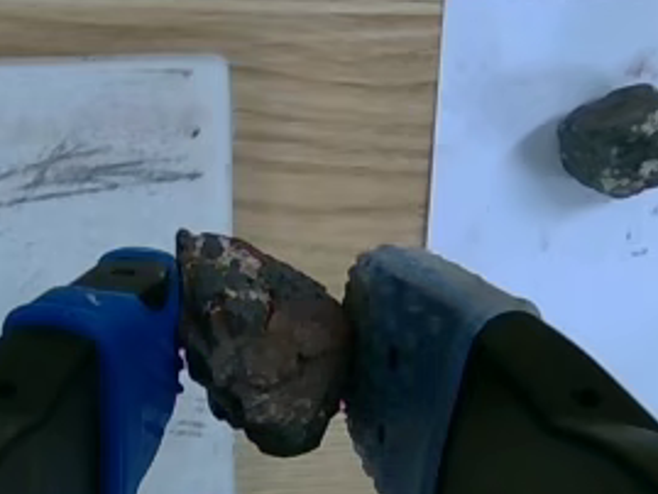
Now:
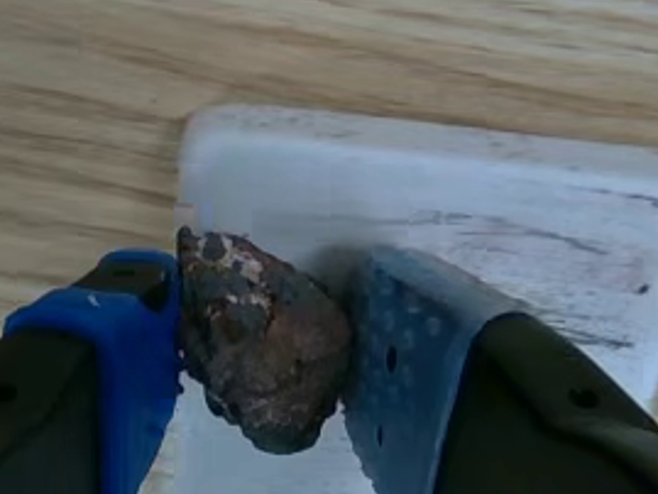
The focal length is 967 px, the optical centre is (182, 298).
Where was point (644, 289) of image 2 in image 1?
[196, 133]
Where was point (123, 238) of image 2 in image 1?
out of view
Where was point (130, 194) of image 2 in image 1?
out of view
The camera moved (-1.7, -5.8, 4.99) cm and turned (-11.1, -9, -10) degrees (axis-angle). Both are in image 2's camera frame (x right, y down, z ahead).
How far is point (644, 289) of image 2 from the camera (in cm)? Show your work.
In image 1: (196, 133)
Lens distortion: small
With the camera's turn undone = (196, 133) rotated by (11.1, 9, 10) degrees = (402, -54)
Parallax in y = -54 - 289 = -343 px
Pixels from centre = -54 - 298 = -352 px
Depth = (focal length * move down - pixels from centre * move ahead) / parallax = (967 * (-5.8) - (-352) * 4.99) / (-343) = (-5608.6 - (-1756.48)) / (-343) = -3852.12 / (-343) = 11.2 cm
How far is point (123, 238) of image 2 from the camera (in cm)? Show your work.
In image 1: out of view, so can't triangulate
Depth by eye: about 13.2 cm
